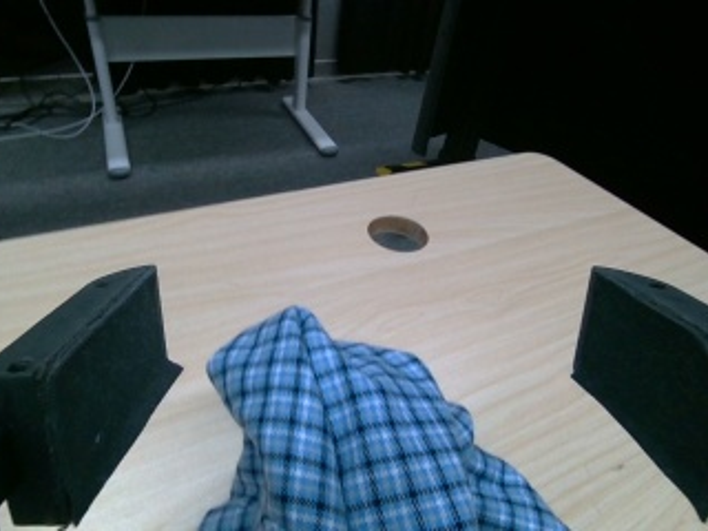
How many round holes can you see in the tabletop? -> One hole.
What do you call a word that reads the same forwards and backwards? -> A word that reads the same in both directions is called a palindrome.
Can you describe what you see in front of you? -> A crumpled piece of fabric lies on a light wood tabletop, with my two dark gripper fingers on either side of it. Beyond the table there is a grey floor with a pale metal stand and some loose cables. The right side of the background is very dark.
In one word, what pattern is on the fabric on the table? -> Plaid
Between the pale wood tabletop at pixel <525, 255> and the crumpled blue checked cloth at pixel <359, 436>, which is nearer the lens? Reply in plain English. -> Comparing the crumpled blue checked cloth at pixel <359, 436> with the pale wood tabletop at pixel <525, 255>, the nearer to the camera is the crumpled blue checked cloth.
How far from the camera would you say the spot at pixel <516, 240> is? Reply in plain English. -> The range from the camera to the spot at pixel <516, 240> is 415 mm.
